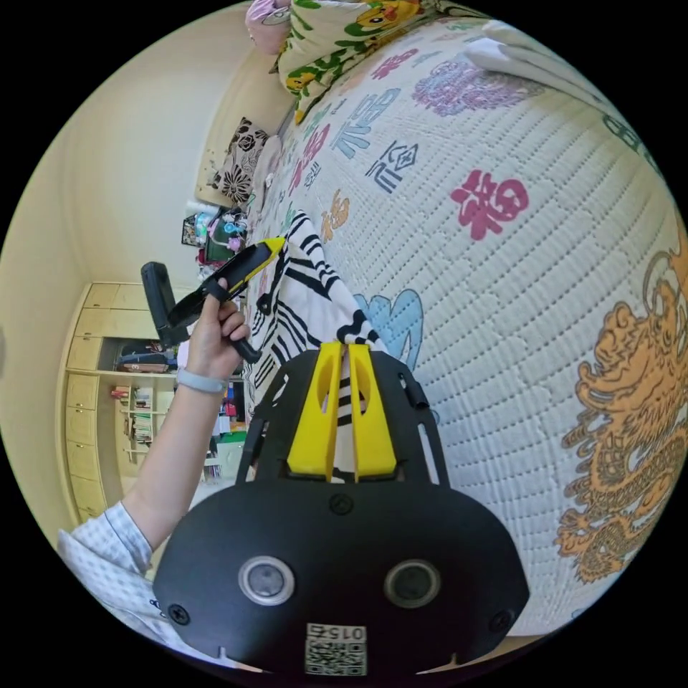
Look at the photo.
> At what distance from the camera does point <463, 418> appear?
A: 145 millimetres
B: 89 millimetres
B: 89 millimetres
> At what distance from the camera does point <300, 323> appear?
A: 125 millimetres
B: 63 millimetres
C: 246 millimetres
C: 246 millimetres
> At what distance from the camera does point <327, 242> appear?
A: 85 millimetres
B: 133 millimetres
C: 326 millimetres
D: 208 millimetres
D: 208 millimetres
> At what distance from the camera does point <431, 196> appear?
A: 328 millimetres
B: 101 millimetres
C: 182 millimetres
B: 101 millimetres
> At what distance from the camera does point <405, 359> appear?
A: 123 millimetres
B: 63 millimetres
A: 123 millimetres
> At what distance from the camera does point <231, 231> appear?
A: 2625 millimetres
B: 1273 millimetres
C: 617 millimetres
B: 1273 millimetres
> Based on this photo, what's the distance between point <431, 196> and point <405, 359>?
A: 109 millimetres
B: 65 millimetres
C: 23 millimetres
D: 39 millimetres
A: 109 millimetres
